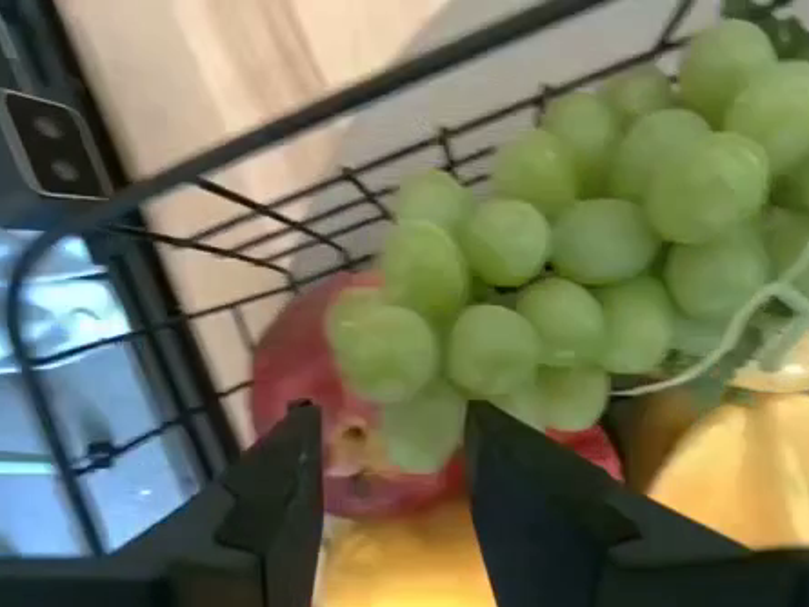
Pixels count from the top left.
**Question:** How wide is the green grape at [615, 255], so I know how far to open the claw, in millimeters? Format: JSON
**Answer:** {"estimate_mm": 20}

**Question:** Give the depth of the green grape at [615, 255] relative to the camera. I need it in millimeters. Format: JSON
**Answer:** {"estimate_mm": 109}

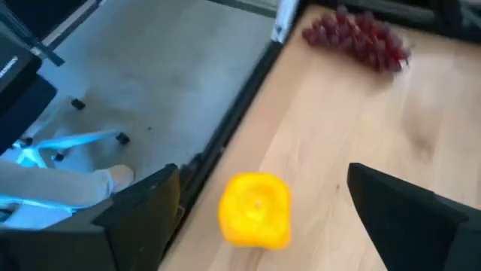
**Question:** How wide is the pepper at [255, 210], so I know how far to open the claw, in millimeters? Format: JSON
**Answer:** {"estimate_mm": 66}

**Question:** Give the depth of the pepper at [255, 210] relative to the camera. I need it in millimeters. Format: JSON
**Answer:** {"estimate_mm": 216}

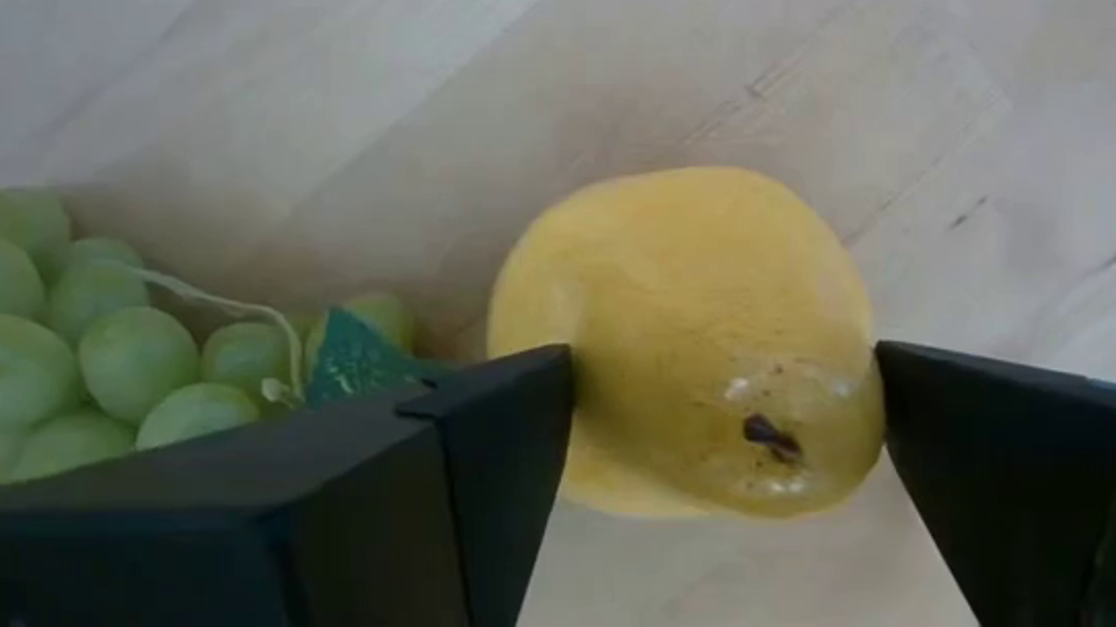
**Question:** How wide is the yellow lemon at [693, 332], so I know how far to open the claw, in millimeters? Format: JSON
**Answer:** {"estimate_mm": 73}

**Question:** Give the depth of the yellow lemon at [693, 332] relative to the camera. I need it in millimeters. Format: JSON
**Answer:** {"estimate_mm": 105}

